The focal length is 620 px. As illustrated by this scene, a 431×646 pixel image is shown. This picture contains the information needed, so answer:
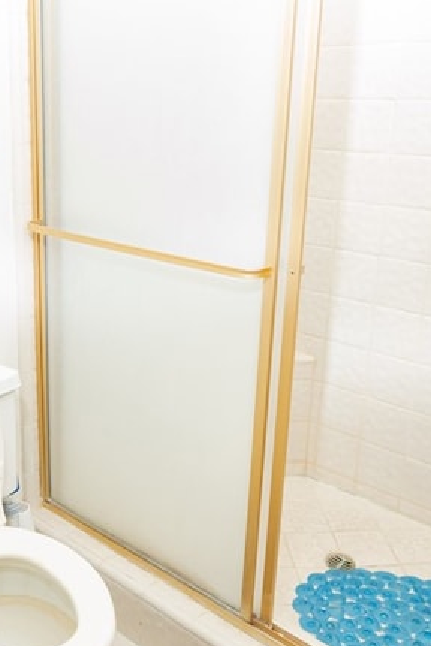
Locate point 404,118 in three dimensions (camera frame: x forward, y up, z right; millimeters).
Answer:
(1920, 643, 589)

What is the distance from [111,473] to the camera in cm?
180

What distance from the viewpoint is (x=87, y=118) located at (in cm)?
159

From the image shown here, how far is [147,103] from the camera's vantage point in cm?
146

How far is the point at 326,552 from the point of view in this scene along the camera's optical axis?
1976mm

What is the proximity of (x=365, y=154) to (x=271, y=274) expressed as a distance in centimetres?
90

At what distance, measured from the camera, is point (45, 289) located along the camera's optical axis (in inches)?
71.1

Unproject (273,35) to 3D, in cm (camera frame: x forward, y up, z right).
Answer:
(122, 58, 11)

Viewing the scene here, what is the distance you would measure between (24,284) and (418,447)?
4.51 feet

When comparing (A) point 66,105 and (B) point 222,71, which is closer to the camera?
(B) point 222,71

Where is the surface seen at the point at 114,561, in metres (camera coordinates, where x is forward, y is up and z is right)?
(1.78, -0.66, -0.29)

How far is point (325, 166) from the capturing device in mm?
2087

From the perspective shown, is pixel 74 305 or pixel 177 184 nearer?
pixel 177 184

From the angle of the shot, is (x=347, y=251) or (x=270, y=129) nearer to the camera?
(x=270, y=129)

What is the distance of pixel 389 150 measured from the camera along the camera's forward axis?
6.46 feet

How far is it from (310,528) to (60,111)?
1505 mm

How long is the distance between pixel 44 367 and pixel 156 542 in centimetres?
60

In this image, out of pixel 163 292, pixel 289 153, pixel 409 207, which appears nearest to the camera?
pixel 289 153

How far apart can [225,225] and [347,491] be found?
1.30 meters

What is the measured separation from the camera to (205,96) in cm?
135

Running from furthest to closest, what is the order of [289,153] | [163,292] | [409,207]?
[409,207] → [163,292] → [289,153]

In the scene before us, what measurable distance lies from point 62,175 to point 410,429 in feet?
4.54

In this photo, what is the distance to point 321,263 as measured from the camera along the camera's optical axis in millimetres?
2182
